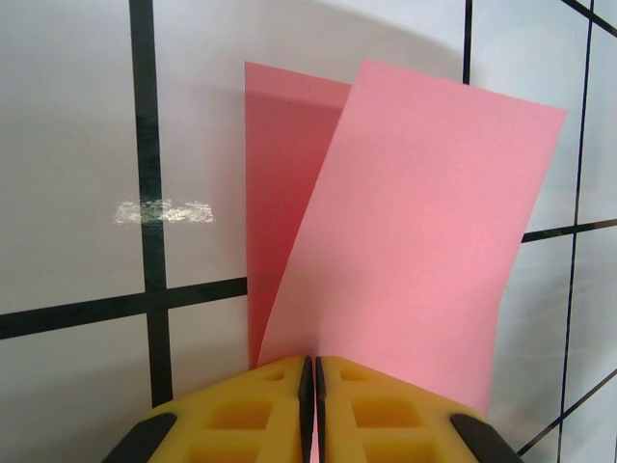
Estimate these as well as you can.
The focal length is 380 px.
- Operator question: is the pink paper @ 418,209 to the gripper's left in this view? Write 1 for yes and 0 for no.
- 0
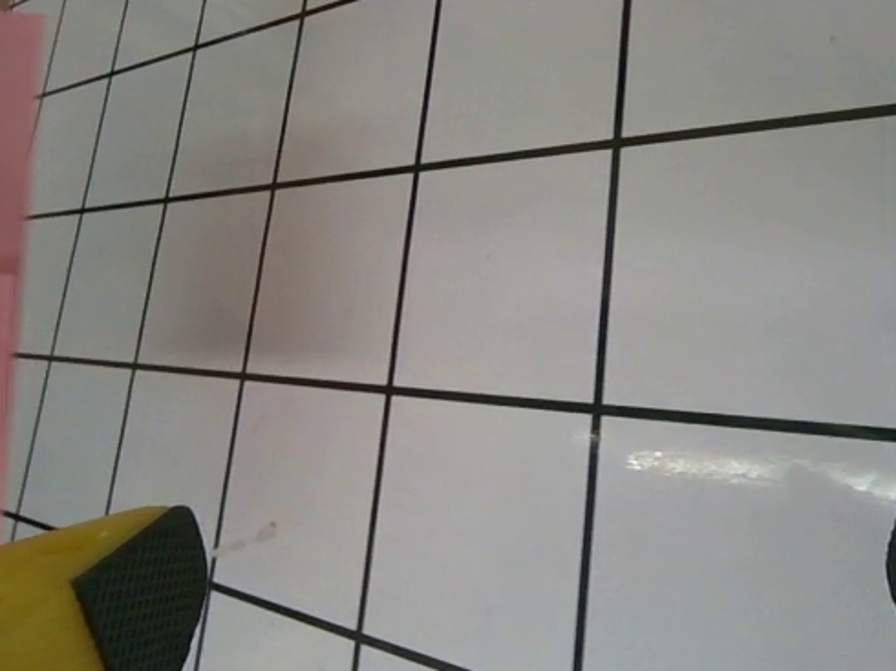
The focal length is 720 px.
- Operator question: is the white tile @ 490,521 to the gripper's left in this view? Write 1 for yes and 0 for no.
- 1
